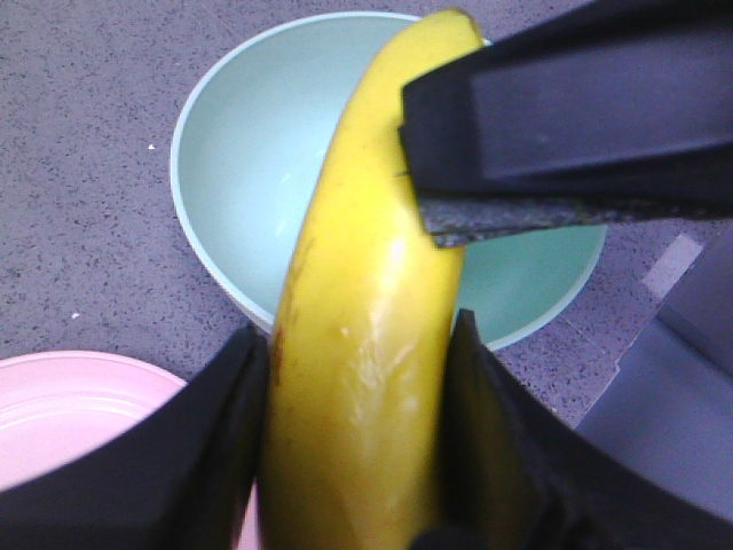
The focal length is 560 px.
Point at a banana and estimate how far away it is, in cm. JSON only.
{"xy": [347, 480], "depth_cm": 10.1}
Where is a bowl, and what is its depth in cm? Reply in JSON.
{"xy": [255, 126], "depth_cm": 30.7}
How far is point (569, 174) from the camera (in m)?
0.094
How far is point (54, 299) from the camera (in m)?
0.305
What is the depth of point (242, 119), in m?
0.296
